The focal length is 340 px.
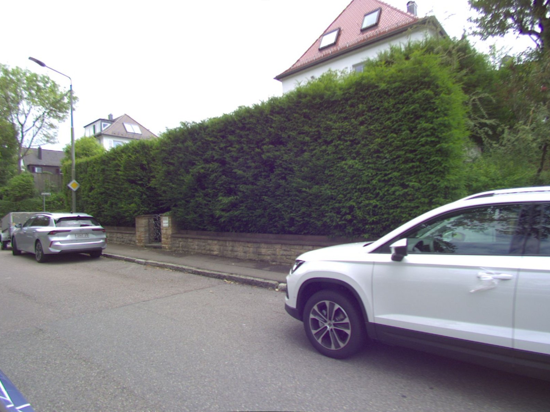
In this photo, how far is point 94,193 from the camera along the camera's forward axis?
14.7m

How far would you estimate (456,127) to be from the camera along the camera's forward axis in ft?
20.4

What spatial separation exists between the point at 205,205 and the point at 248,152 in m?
2.19

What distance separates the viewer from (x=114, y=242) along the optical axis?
45.6 feet

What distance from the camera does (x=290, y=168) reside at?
8.64 m

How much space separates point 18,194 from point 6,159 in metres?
9.17

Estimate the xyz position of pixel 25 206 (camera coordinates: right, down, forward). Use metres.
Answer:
(-22.50, 0.00, 30.38)

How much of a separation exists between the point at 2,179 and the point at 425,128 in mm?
39298

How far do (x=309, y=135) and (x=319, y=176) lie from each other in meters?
0.95

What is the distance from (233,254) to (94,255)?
16.9ft

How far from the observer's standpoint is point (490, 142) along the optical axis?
7.23 metres

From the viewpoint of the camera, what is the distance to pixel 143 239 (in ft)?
41.0

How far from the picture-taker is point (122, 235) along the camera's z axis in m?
13.6

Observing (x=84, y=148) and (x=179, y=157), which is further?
(x=84, y=148)

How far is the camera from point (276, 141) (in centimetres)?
857

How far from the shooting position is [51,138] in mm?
35332

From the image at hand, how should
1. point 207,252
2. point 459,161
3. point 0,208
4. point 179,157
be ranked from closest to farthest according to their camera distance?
1. point 459,161
2. point 207,252
3. point 179,157
4. point 0,208

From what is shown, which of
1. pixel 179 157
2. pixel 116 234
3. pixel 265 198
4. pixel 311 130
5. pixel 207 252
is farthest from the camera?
pixel 116 234

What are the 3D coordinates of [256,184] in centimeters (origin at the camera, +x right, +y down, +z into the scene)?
(-46, -52, 856)

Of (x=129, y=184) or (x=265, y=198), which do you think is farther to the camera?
(x=129, y=184)

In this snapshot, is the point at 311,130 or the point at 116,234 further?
the point at 116,234

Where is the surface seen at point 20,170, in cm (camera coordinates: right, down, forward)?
(-2430, -332, 3224)

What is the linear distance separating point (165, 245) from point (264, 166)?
16.4 feet
